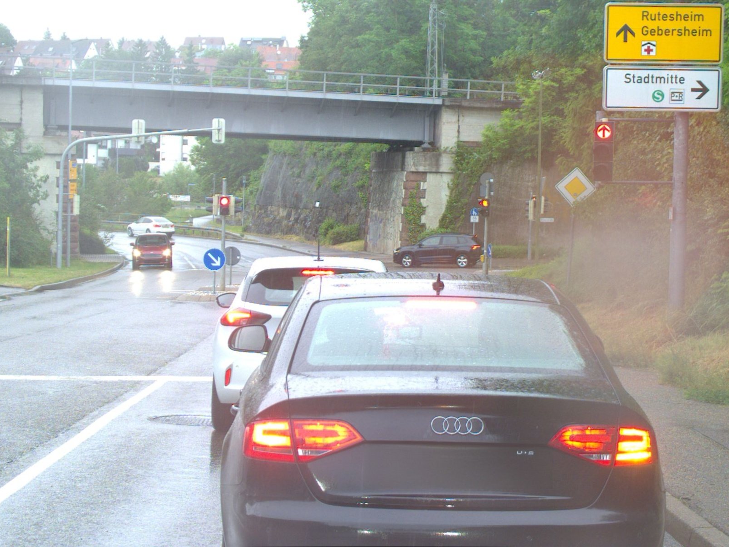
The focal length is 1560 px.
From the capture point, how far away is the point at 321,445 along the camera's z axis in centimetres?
559

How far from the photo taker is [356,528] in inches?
217

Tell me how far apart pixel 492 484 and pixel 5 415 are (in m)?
8.96

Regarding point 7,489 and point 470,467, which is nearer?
point 470,467

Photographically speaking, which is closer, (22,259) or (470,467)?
(470,467)

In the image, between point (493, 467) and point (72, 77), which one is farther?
point (72, 77)

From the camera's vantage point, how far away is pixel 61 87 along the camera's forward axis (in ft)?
253

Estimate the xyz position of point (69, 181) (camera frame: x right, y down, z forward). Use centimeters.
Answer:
(-1454, -448, 7679)

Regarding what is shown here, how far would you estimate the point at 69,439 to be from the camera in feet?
39.8

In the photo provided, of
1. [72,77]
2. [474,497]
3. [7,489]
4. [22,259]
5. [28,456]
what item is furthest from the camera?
[72,77]

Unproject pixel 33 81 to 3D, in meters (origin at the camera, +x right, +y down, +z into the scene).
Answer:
(-16.08, -9.23, 75.71)

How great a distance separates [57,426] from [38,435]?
2.01ft

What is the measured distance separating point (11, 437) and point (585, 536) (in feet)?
24.8

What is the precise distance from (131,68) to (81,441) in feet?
218

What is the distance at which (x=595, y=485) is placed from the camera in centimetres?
554

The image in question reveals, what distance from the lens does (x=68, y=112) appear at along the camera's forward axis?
77.4 meters

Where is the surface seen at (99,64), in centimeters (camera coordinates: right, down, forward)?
(-1296, -1016, 7633)

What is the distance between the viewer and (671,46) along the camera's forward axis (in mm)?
21098

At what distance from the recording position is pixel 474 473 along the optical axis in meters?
5.56

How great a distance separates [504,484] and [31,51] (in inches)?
2870

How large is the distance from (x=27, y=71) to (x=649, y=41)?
58528 millimetres

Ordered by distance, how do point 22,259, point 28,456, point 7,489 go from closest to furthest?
point 7,489 → point 28,456 → point 22,259

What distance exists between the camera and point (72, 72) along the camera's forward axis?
76289 mm
